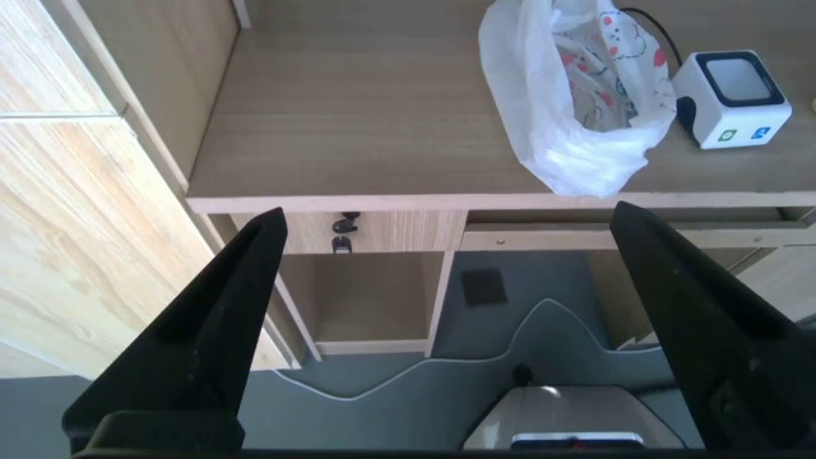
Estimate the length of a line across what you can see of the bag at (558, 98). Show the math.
True size ≈ 20.1 cm
Edge pixels: (495, 98), (675, 98)
Size in the image = 675 − 495 = 180 px
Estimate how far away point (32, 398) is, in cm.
102.0
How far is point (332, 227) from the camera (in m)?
0.518
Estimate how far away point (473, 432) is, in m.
0.937
